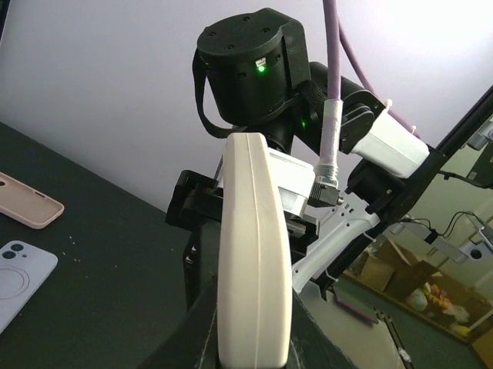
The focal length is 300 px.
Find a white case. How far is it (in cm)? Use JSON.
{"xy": [253, 254], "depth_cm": 6.3}
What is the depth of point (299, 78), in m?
0.23
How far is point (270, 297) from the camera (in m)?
0.06
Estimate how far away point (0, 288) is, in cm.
39.8
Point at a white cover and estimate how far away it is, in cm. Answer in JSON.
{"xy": [21, 269], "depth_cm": 43.3}
